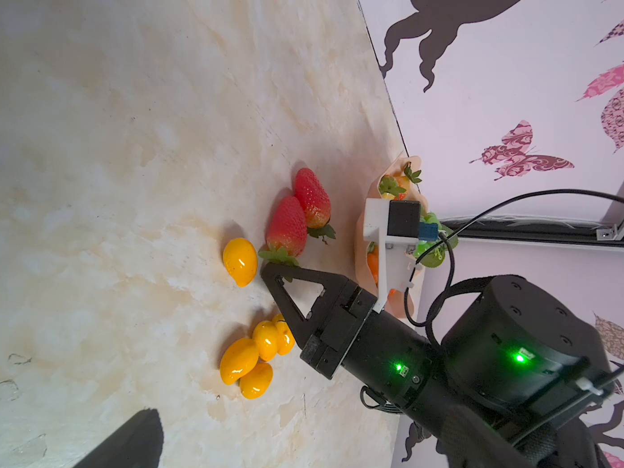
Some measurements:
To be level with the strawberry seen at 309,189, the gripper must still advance 0.235 m.
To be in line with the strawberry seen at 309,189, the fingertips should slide 0.011 m to the right.
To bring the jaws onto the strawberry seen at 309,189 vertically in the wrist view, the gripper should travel 0.010 m up.
